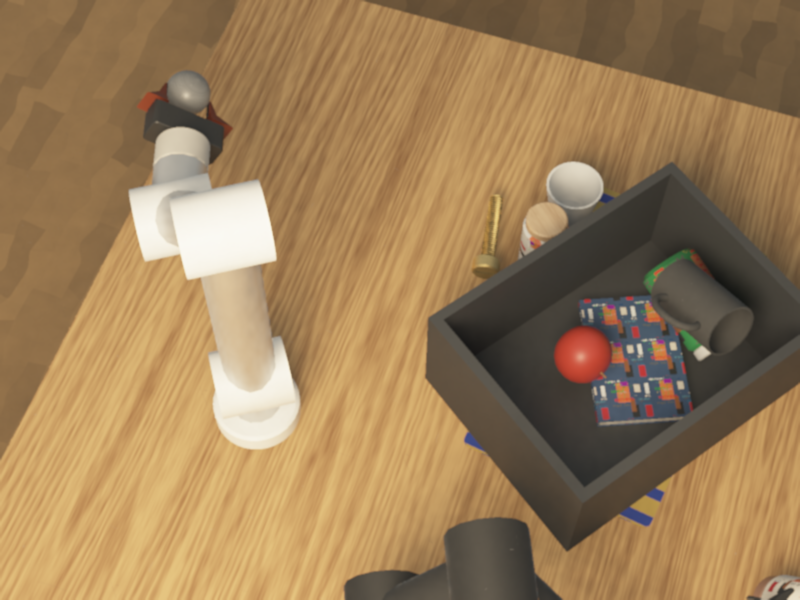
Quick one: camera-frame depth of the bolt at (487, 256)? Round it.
1.9 meters
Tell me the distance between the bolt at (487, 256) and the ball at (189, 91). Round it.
0.5 meters
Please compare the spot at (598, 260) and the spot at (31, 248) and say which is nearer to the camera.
the spot at (598, 260)
